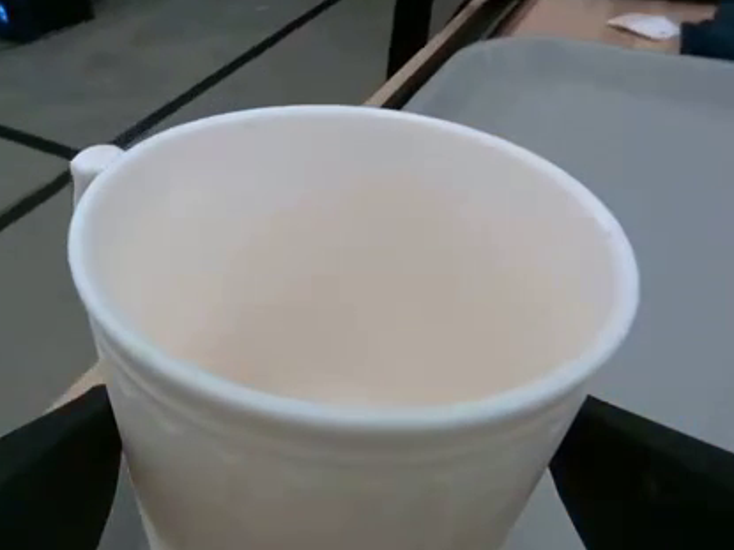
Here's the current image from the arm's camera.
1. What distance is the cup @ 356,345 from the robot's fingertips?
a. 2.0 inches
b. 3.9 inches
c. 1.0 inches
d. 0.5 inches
c
